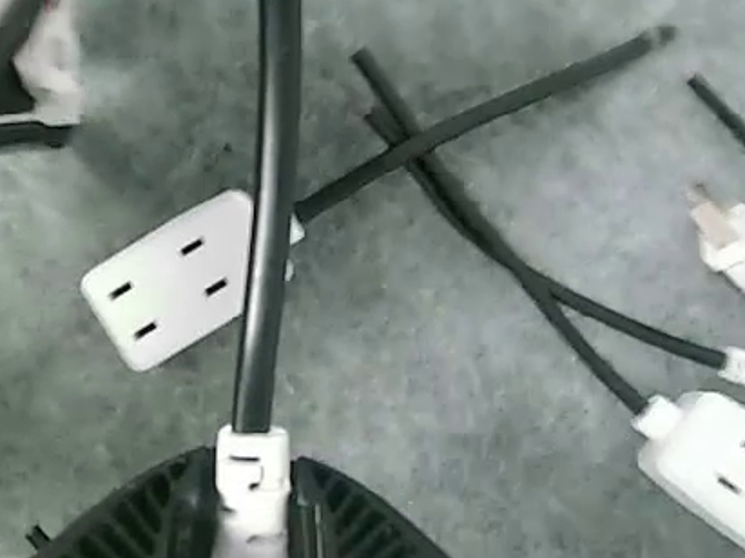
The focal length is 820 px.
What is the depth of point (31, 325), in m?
0.229
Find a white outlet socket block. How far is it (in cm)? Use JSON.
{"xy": [171, 287], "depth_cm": 21.1}
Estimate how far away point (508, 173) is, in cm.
23.8
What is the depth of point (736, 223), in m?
0.229
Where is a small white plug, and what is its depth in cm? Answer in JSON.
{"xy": [735, 250], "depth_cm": 22.8}
